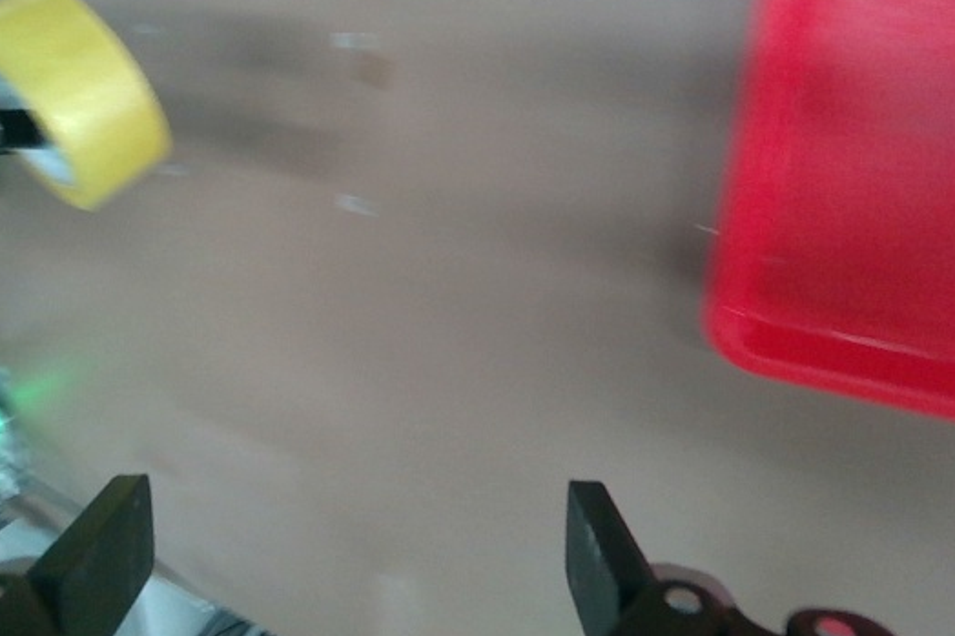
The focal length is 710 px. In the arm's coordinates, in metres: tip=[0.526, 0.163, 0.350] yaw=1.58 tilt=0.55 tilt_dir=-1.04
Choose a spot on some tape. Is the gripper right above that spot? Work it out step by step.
Tape: at (33, 51)
Spot straight below the gripper: (647, 145)
Gap right in the picture ~ -0.245 m
Gap up in the picture ~ 0.076 m
Picture right, in the arm's axes = (cos(yaw), sin(yaw)) = (cos(1.58), sin(1.58)) = (-0.009, 1.000)
Picture up, in the arm's axes = (-sin(yaw), cos(yaw)) = (-1.000, -0.009)
Move = gap right * picture right + gap up * picture up = -0.245 * (-0.009, 1.000) + 0.076 * (-1.000, -0.009) = (-0.074, -0.246) m
Goal = tip + move = (0.526, 0.163) + (-0.074, -0.246) = (0.452, -0.083) m
Length of the move = sqrt((-0.074)**2 + (-0.246)**2) = 0.257 m
Lined up (within 0.02 m)? 0.257 >= 0.02, so no
